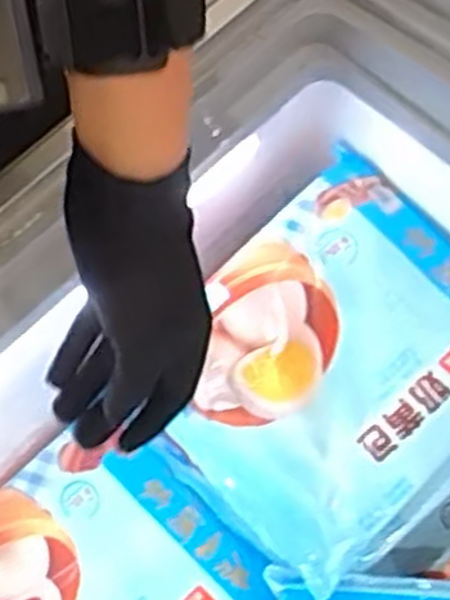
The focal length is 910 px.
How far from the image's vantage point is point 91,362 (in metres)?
0.478

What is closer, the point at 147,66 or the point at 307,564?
the point at 147,66

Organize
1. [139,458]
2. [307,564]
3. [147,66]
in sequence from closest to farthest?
1. [147,66]
2. [307,564]
3. [139,458]

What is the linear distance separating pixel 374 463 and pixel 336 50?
0.266m

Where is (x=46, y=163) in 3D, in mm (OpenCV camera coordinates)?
(-96, -74, 488)

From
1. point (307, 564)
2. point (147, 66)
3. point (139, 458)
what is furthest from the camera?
point (139, 458)

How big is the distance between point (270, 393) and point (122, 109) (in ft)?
0.906

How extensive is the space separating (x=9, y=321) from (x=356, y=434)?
23.8 centimetres

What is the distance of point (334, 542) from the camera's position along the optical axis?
0.576 m

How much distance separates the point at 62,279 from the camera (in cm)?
50.7

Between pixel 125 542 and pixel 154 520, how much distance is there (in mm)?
26

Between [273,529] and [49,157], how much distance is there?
0.912 ft

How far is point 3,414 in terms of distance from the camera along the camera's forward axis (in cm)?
60.2

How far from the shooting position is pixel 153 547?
2.060 ft

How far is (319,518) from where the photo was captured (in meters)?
0.574

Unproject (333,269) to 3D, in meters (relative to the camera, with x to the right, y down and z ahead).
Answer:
(0.073, -0.020, 0.623)

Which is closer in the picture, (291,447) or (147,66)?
(147,66)

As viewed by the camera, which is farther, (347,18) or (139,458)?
(139,458)

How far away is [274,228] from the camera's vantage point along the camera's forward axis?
24.88 inches

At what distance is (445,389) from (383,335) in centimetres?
5.3

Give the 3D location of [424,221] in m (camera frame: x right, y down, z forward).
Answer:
(0.136, -0.053, 0.636)

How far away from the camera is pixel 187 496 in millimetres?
640

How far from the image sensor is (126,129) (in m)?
0.373
